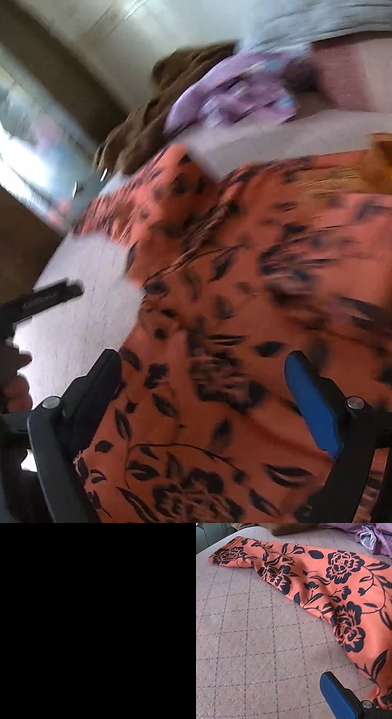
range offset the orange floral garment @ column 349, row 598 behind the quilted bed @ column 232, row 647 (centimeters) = 2.9
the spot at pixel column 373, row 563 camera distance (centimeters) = 19.8
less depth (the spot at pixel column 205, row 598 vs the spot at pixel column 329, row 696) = spot at pixel column 329, row 696
